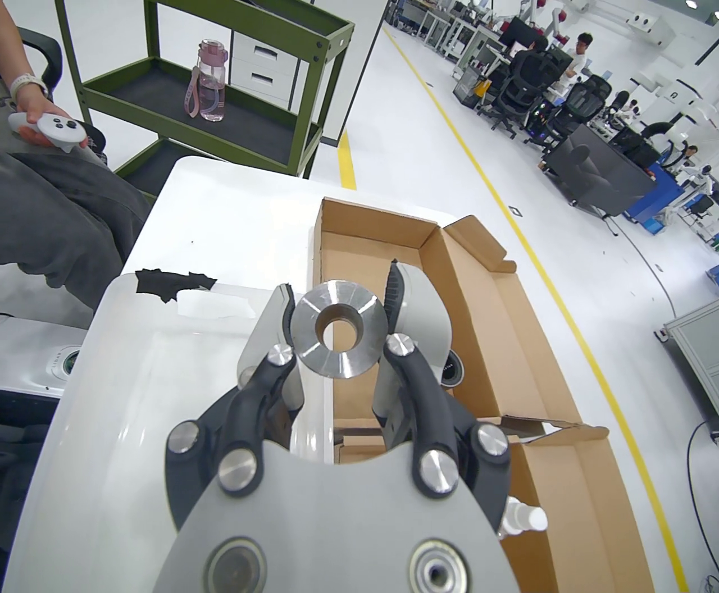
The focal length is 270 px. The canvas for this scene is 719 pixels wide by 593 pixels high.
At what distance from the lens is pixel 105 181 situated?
0.475 m

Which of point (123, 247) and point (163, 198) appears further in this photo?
point (123, 247)

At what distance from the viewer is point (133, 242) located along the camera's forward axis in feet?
1.714

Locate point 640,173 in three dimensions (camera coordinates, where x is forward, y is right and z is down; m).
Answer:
(2.759, 3.268, -1.264)

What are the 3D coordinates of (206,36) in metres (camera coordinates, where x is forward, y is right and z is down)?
(2.396, -1.380, -2.367)

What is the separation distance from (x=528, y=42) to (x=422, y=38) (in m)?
2.794

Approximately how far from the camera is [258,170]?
513 mm

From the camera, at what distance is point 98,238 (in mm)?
448

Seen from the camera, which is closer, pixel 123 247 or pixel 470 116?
pixel 123 247

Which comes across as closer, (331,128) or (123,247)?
(123,247)

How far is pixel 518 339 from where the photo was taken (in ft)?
1.646

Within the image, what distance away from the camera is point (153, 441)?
25.1 cm

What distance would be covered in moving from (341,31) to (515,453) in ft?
3.040

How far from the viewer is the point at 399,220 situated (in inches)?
18.31

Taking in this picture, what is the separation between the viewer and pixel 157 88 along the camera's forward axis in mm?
861

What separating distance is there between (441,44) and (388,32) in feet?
3.583

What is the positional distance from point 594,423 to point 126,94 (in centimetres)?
236.5

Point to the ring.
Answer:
[306,331]
